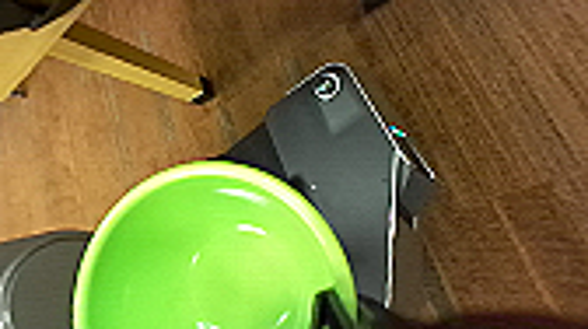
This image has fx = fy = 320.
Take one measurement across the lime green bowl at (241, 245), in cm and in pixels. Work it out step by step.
Physical span ~ 12.5 cm
Edges: (89, 245), (337, 245)
Apparent span = 337 - 89 = 248 px
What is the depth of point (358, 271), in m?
0.556
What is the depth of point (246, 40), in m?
1.121
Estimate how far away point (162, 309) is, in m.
0.167
